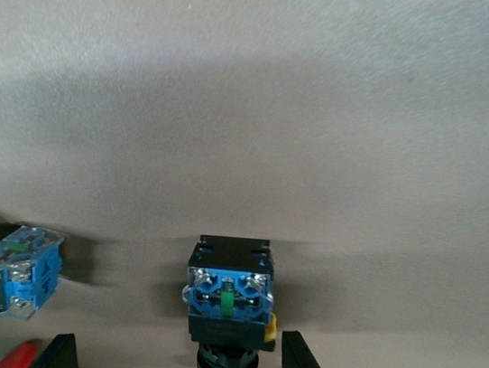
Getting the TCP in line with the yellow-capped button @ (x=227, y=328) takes 0.021 metres to the right and 0.013 metres up.
